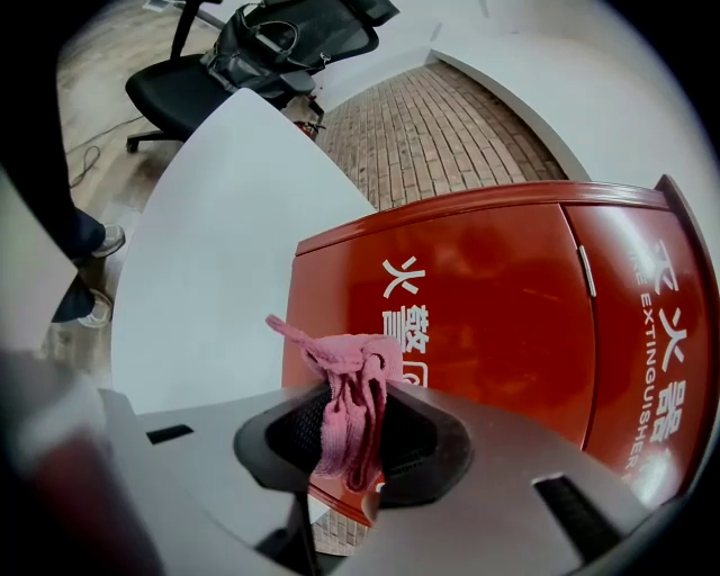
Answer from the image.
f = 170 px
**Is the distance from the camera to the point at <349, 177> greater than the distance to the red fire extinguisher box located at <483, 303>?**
Yes.

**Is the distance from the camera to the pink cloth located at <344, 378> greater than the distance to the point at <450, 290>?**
No.

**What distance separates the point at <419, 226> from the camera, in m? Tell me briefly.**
The point at <419, 226> sits 0.138 meters from the camera.

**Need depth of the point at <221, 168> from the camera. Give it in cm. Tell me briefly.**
The z-distance from the camera to the point at <221, 168> is 15.1 centimeters.

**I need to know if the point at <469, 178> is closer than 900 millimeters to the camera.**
Yes.

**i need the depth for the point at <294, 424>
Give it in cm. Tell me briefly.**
The point at <294, 424> lies at roughly 6.3 centimeters from the camera.

